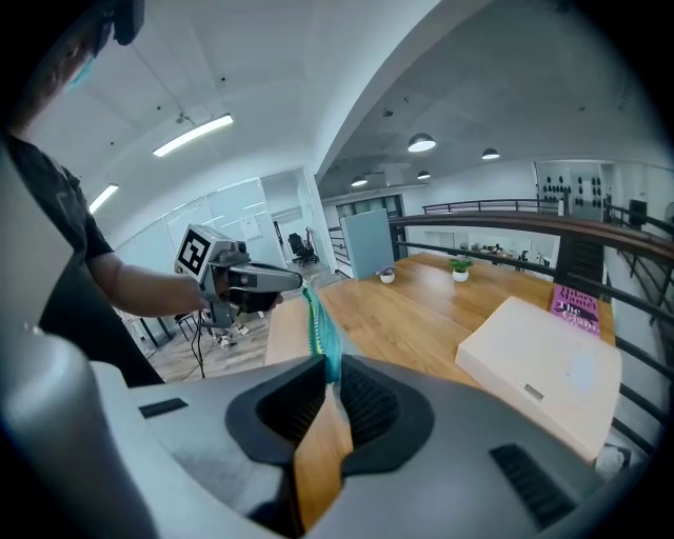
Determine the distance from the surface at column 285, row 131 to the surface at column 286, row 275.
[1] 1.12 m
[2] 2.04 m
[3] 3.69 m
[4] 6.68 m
[3] 3.69 m

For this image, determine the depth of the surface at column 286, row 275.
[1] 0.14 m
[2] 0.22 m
[2] 0.22 m

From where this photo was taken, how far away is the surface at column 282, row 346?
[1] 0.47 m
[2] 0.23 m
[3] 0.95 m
[1] 0.47 m

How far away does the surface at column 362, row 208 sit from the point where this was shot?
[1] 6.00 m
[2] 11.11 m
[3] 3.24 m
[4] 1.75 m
[1] 6.00 m

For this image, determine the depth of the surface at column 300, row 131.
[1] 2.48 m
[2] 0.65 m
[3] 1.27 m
[1] 2.48 m

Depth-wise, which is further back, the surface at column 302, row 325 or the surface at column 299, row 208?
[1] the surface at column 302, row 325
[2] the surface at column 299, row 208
[2] the surface at column 299, row 208

